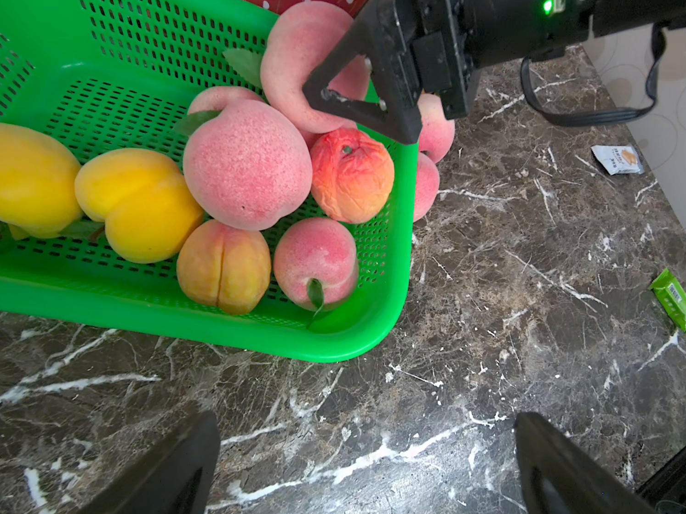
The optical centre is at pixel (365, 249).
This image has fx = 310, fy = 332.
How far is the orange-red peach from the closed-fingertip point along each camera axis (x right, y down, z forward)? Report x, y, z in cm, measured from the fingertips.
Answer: [-0.9, -10.4, 14.4]
